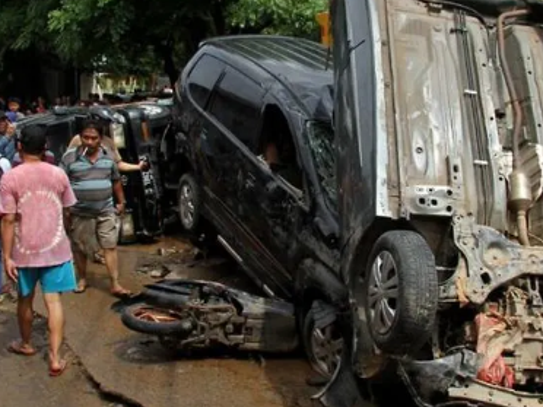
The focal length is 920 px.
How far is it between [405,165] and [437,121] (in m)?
0.39

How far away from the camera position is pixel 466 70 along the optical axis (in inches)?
210

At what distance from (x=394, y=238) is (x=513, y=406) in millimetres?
946

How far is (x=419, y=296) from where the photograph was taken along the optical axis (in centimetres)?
417

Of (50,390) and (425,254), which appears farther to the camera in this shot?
(50,390)

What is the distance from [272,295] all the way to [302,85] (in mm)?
1561

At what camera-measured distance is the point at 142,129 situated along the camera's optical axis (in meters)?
9.51

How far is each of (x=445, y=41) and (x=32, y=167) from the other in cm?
285

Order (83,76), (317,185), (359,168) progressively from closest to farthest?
(359,168)
(317,185)
(83,76)

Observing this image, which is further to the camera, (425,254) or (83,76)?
(83,76)

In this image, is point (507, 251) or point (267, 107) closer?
point (507, 251)

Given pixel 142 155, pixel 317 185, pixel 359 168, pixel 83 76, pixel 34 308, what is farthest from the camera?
pixel 83 76

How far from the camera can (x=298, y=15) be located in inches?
561

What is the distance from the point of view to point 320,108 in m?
6.42

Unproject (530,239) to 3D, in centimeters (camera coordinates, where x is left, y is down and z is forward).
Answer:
(-141, 20, 498)

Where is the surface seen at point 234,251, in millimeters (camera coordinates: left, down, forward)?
(300, 389, 7464)

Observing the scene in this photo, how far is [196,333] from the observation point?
6077 mm

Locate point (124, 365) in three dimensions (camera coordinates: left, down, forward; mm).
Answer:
(992, 1097, 6260)

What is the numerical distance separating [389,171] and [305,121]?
1.55 metres

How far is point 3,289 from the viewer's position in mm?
8120

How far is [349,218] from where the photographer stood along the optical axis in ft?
16.9

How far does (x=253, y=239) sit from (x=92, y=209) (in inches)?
60.5

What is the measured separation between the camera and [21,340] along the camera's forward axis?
6.68 meters
